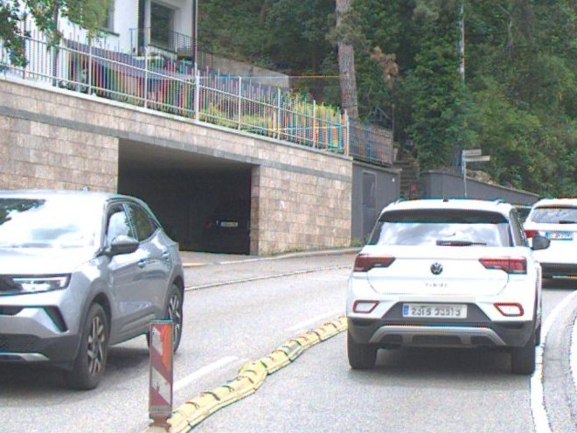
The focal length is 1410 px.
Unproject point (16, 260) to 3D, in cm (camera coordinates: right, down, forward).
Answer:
(-219, 34, 1150)

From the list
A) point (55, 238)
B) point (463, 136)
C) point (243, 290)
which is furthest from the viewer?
point (463, 136)

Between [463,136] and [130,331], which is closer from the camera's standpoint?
[130,331]

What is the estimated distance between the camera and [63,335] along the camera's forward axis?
11.4 m

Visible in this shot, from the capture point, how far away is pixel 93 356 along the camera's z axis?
38.0 feet

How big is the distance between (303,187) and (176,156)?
4952mm

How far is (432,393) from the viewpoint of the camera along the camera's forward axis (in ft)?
38.1

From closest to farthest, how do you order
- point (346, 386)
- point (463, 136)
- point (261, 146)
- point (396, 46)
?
point (346, 386) → point (261, 146) → point (463, 136) → point (396, 46)

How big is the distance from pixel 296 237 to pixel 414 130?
1098cm

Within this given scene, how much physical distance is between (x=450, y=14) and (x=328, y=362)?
3345 centimetres

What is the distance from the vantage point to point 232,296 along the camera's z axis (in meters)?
22.5

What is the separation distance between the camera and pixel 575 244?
25816 millimetres

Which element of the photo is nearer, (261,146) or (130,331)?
(130,331)

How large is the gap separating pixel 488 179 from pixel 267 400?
3996cm

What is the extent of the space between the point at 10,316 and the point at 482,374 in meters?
4.35

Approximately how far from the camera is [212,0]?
6094cm

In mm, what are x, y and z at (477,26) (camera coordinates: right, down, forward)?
(7570, -7226, 56067)

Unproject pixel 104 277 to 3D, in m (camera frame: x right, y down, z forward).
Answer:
(-1.50, 0.47, 11.64)

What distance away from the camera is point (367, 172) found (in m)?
41.2

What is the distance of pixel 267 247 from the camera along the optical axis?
35.3 m

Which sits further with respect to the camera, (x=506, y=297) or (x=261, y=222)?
(x=261, y=222)

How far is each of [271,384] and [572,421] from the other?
2.90 m

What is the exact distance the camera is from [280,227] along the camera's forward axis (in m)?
35.9
